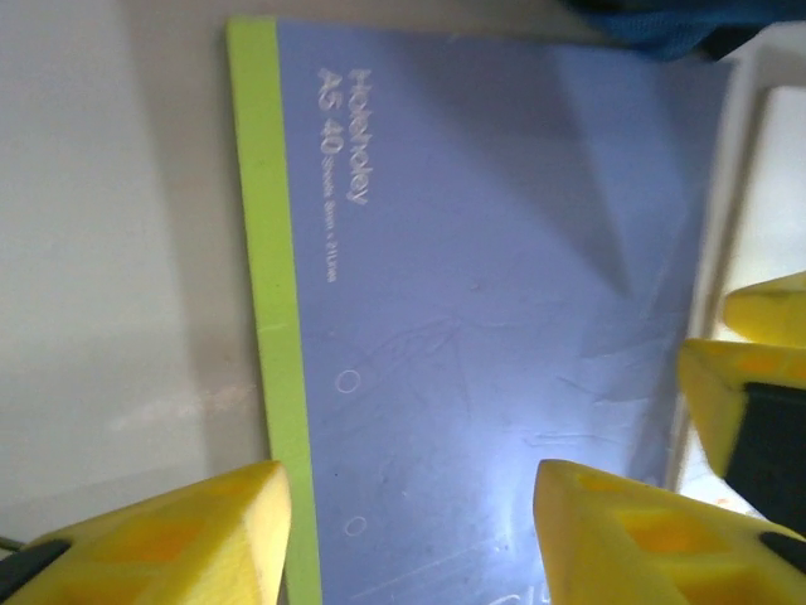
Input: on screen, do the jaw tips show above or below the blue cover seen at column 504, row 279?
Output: below
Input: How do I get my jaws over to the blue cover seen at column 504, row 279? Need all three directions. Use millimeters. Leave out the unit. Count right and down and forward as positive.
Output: 27, -16, 63
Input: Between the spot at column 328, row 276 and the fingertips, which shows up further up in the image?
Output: the spot at column 328, row 276
